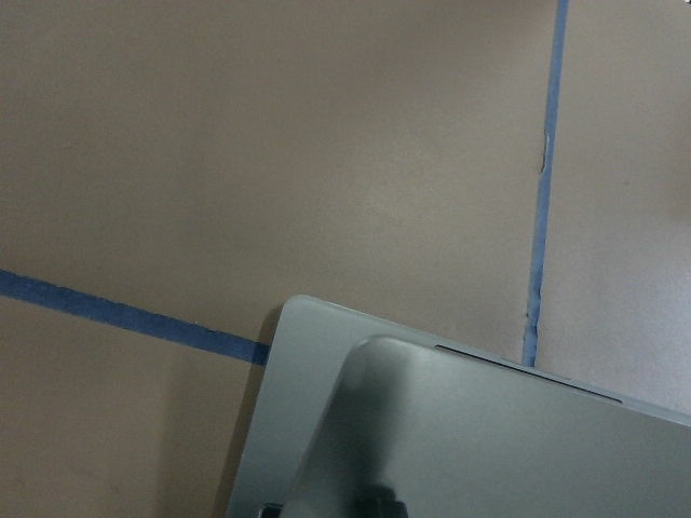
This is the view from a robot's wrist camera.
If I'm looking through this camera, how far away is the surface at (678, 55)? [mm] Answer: about 350 millimetres
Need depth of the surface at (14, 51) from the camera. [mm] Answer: about 198 millimetres
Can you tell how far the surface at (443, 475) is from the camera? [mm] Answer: about 209 millimetres
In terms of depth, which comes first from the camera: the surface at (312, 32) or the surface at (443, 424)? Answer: the surface at (443, 424)
